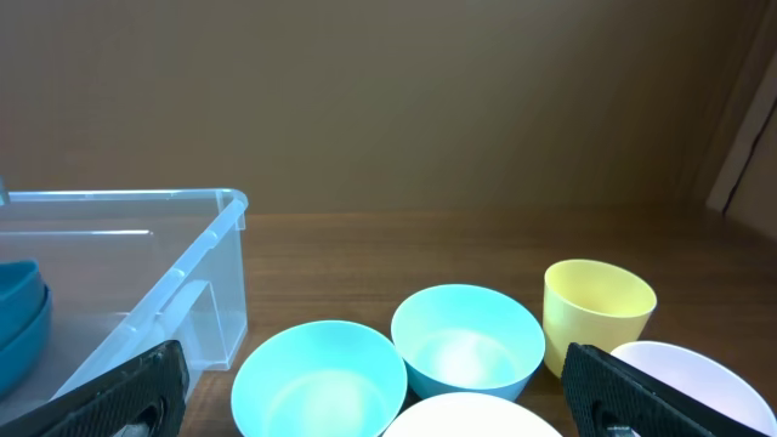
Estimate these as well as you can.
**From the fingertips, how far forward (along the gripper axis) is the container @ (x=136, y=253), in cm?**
~23.8 cm

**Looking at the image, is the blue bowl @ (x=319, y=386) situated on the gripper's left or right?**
left

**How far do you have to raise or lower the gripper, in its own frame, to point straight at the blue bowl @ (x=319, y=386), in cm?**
18.5 cm down

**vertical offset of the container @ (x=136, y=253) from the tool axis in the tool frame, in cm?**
10.7 cm down

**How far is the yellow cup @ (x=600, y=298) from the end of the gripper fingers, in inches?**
~12.1 in

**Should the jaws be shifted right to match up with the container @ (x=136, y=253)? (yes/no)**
no

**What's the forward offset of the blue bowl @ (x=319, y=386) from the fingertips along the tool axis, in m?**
~0.159 m

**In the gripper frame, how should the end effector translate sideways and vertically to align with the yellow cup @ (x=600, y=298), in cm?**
18.4 cm right, 13.2 cm down

